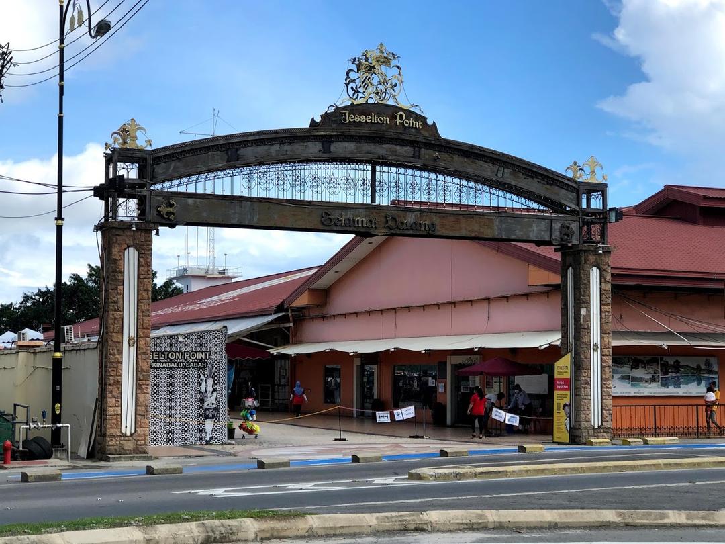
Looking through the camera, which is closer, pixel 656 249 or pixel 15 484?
pixel 15 484

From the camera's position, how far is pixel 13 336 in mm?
45531

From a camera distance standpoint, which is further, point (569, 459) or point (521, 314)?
point (521, 314)

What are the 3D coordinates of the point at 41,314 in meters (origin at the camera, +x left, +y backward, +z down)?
(22.34, -68.31, 2.96)

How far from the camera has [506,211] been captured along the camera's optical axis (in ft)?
83.4

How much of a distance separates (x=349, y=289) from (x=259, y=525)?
29755mm

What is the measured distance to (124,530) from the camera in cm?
962

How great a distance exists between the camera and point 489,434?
28.6m

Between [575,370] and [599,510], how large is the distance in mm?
14142

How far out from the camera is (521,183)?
83.1 feet

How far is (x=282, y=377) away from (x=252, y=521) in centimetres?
3579

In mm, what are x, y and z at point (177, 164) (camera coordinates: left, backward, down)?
(4165, -22125, -2411)

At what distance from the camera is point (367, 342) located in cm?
3691

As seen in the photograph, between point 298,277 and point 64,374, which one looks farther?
point 298,277

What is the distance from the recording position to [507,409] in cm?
2988

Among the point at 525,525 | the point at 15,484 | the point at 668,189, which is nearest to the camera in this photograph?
the point at 525,525

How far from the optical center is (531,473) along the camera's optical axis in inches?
670

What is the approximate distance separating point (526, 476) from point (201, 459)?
8247mm

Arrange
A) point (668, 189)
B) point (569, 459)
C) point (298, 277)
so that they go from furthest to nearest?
1. point (298, 277)
2. point (668, 189)
3. point (569, 459)

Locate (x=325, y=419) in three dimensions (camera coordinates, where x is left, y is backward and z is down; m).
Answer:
(1.46, -38.50, 5.77)

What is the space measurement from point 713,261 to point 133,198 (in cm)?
1808

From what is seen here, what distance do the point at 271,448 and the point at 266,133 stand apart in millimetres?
8073

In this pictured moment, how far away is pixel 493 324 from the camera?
1225 inches
